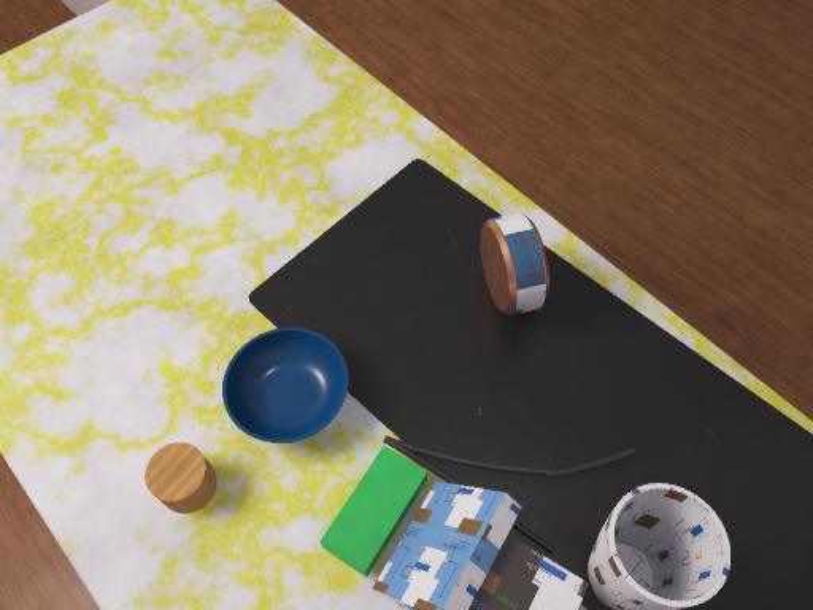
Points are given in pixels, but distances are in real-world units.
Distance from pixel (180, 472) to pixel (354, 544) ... 14cm
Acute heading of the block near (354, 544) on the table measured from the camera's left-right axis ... 58 deg
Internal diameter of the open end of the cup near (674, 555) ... 7cm
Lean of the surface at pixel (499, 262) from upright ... 2 deg
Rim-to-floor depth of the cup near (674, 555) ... 11cm
